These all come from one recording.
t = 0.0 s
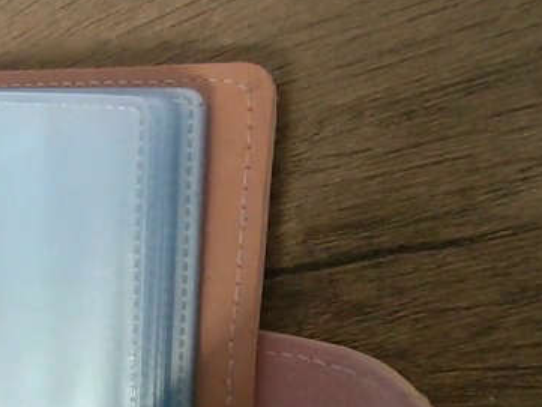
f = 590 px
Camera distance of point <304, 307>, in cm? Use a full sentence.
Along the camera's viewing axis, point <304, 307> is 9.2cm out.
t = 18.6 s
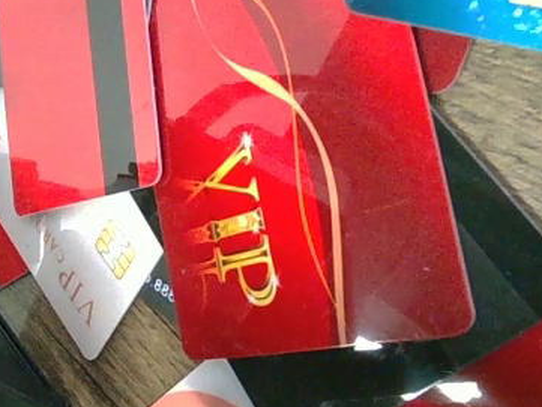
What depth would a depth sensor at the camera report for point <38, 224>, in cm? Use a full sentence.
The distance from the camera to point <38, 224> is 14.0cm.
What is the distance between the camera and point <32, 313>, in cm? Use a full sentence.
In this image, the depth of point <32, 313> is roughly 14.7cm.
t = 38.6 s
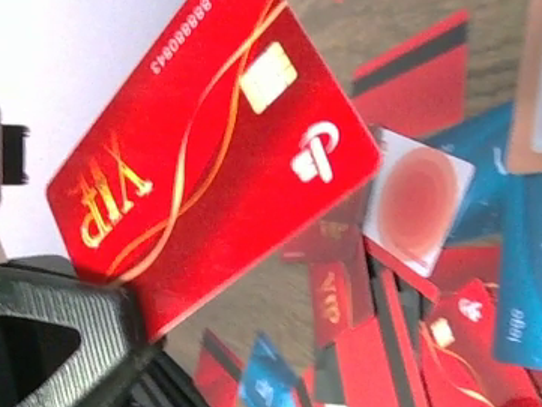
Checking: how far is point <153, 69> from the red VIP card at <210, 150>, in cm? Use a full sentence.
The estimated distance from the red VIP card at <210, 150> to point <153, 69> is 2.4cm.
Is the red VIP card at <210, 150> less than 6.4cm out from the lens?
No
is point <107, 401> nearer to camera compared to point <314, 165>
No
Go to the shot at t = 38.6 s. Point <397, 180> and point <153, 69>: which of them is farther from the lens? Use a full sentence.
In terms of distance to the camera, between point <397, 180> and point <153, 69> the larger belongs to point <397, 180>.
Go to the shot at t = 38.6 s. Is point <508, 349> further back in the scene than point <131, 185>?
Yes
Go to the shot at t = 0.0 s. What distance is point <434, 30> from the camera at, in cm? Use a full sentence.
The distance between the lens and point <434, 30> is 8.4cm.
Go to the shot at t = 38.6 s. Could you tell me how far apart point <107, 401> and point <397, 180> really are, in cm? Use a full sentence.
A string stretched from point <107, 401> to point <397, 180> would measure 20.4cm.
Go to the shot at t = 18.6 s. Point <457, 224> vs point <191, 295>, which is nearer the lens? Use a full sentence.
Between point <457, 224> and point <191, 295>, the one more in the foreground is point <457, 224>.
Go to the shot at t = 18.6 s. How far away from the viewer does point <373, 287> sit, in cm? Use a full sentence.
Point <373, 287> sits 9.0cm from the camera.
